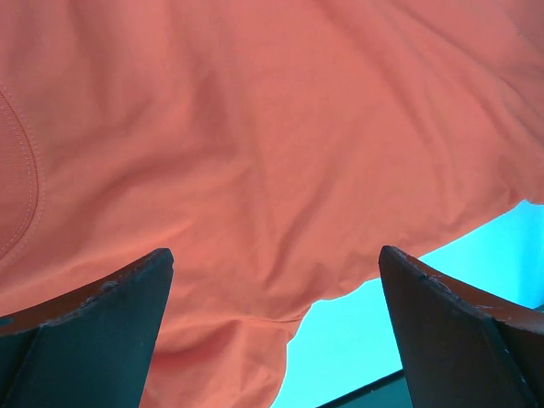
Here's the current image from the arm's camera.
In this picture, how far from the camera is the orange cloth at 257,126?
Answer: About 0.26 m.
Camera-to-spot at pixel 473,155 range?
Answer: 0.35 m, roughly.
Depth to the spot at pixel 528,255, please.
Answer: Looks like 0.44 m.
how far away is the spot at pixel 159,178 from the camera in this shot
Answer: The depth is 0.24 m.
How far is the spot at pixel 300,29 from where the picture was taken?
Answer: Depth: 0.26 m.
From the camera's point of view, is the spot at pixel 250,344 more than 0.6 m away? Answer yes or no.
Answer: no
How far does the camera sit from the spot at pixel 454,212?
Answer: Approximately 0.36 m.
